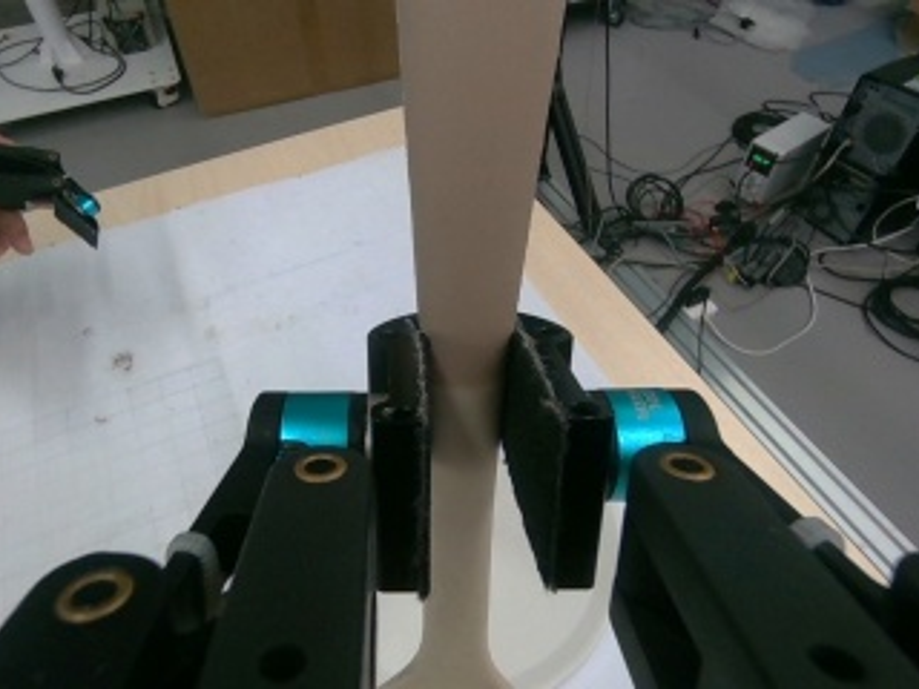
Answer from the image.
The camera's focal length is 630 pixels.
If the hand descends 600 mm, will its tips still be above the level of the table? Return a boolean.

False.

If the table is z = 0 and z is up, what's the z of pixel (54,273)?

Its height is 0 mm.

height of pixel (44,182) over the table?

It's 132 mm up.

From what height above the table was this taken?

The camera is at 387 mm.

